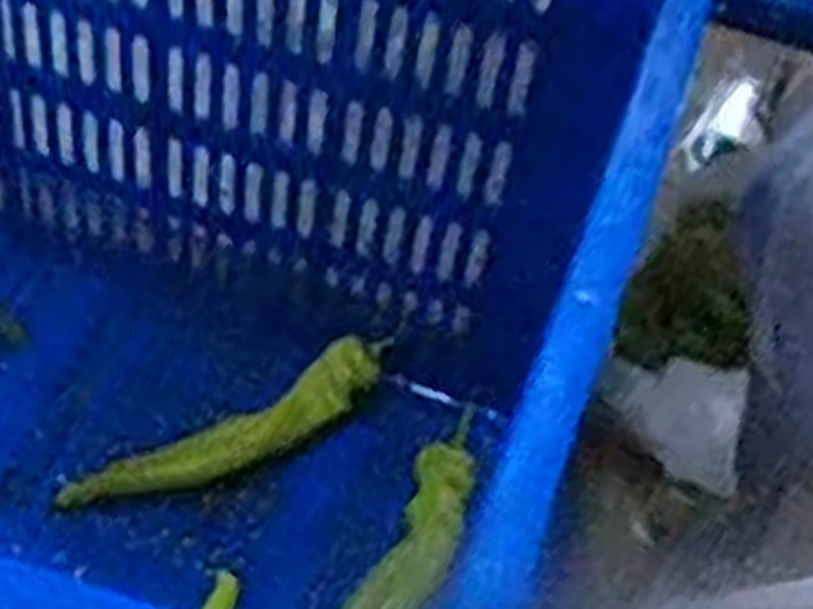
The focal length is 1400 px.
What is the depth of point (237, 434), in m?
0.840
